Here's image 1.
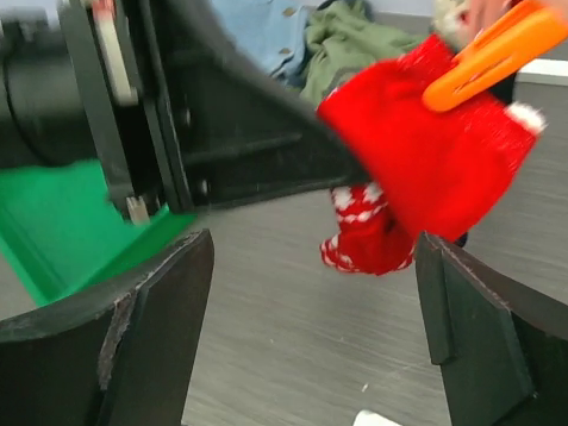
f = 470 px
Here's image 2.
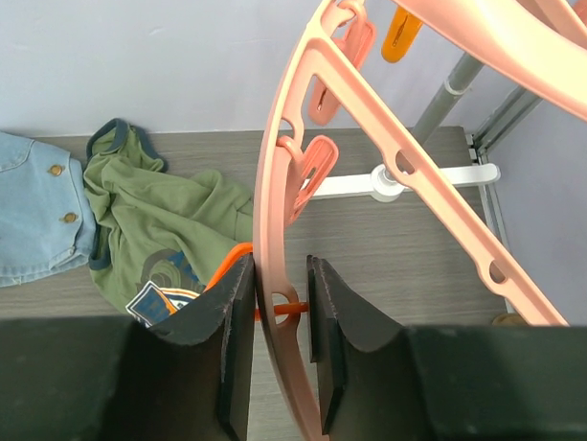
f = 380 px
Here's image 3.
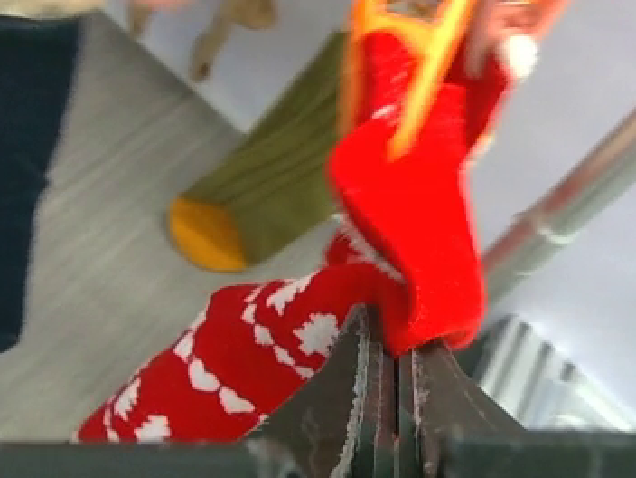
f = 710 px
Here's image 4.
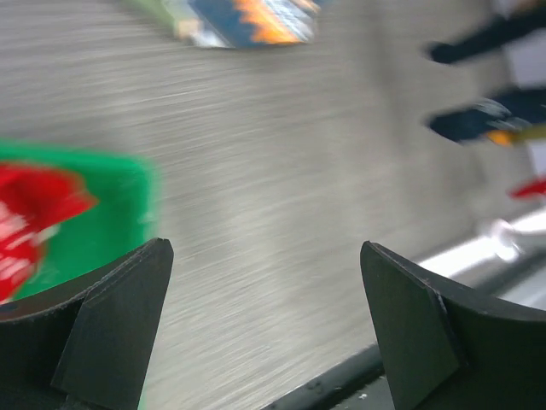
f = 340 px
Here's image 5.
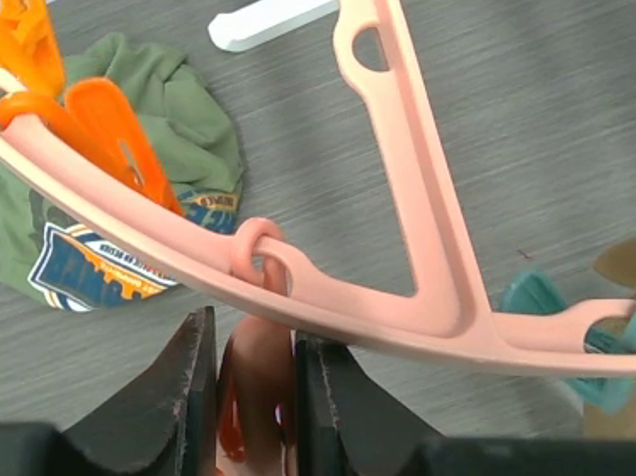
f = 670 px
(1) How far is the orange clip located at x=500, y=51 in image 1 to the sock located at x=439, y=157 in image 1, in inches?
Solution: 1.8 inches.
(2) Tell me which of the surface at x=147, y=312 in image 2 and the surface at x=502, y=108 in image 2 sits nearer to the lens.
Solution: The surface at x=147, y=312 in image 2.
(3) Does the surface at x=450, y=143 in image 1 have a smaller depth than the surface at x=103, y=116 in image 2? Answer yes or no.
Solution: Yes.
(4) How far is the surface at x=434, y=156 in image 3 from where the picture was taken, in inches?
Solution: 5.0 inches.
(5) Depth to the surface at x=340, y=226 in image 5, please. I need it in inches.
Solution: 21.2 inches.
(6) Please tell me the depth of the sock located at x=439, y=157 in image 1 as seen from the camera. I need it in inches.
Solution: 7.3 inches.
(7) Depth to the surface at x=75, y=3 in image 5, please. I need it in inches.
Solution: 25.7 inches.
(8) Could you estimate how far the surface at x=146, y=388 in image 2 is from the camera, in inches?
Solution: 1.8 inches.
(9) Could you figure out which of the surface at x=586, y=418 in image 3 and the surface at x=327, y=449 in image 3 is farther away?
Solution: The surface at x=586, y=418 in image 3.
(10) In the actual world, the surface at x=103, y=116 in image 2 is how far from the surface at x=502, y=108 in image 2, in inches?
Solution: 25.1 inches.
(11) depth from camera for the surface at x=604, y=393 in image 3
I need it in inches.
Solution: 25.6 inches.
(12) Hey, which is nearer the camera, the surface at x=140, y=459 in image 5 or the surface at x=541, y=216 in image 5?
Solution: The surface at x=140, y=459 in image 5.
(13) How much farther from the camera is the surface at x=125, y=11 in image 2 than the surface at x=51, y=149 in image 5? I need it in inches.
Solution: 11.8 inches.
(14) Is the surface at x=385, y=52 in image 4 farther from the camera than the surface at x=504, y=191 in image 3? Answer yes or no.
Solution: No.
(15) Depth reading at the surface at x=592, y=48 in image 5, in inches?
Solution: 21.7 inches.
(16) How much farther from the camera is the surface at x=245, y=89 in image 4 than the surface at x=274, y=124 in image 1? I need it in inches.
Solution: 6.8 inches.
